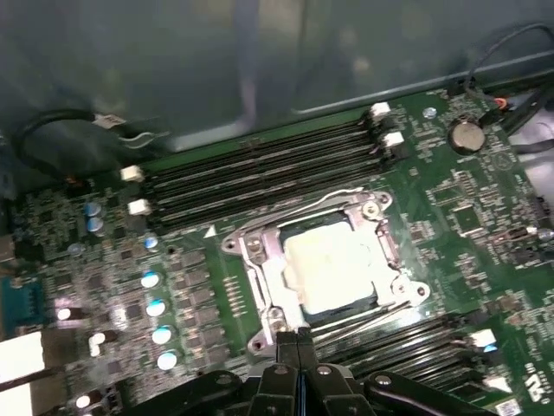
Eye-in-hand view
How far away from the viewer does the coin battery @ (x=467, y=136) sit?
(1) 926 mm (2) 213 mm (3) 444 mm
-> 2
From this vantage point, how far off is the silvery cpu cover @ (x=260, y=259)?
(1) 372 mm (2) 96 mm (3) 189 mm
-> 3
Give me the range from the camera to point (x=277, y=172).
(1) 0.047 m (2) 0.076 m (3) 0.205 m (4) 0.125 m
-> 3
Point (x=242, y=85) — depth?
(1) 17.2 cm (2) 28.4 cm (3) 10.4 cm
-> 1
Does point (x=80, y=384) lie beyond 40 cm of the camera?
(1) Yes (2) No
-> 2
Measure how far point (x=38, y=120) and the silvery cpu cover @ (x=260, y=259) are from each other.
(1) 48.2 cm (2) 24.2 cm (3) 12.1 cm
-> 3
